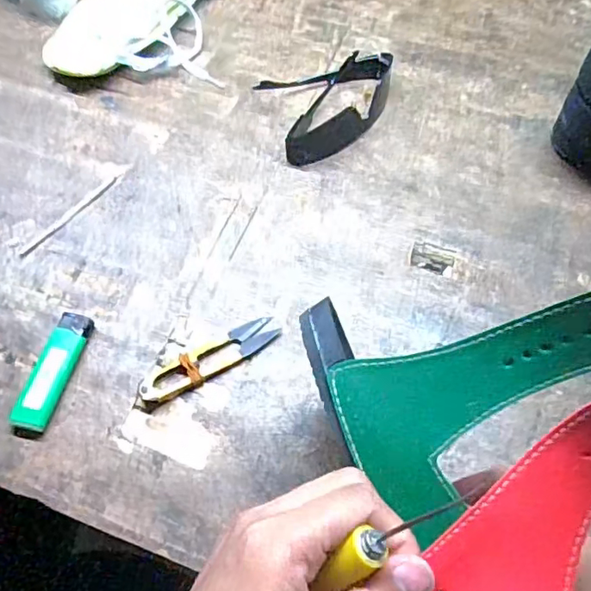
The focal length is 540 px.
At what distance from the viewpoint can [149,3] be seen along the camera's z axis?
0.54 metres

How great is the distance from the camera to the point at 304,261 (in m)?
0.42

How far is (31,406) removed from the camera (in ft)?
1.13

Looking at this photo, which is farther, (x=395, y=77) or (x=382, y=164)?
(x=395, y=77)

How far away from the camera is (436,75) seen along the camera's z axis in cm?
52.2

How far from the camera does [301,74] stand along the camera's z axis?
520 mm

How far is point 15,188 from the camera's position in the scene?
0.44m

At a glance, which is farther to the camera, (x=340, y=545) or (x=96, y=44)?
(x=96, y=44)

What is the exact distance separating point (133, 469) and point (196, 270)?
14.9cm

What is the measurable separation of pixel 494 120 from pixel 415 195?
122mm

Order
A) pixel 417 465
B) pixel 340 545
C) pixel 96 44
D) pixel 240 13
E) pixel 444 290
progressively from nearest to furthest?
pixel 340 545 < pixel 417 465 < pixel 444 290 < pixel 96 44 < pixel 240 13

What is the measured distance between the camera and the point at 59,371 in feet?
1.18

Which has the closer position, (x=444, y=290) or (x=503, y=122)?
(x=444, y=290)

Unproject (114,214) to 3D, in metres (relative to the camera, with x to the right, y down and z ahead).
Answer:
(-0.145, -0.065, 0.434)

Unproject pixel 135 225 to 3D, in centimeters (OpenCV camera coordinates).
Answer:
(-12.6, -5.6, 43.0)

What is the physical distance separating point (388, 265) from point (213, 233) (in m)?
0.14

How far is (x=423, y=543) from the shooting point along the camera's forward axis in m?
0.23

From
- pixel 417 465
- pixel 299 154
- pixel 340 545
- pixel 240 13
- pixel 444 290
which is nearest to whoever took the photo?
pixel 340 545

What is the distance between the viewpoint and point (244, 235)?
427 millimetres

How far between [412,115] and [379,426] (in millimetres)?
343

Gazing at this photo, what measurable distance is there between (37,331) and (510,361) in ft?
1.03

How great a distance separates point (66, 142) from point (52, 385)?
22.8 centimetres

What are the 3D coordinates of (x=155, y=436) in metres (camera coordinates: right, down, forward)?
(-0.090, 0.090, 0.348)
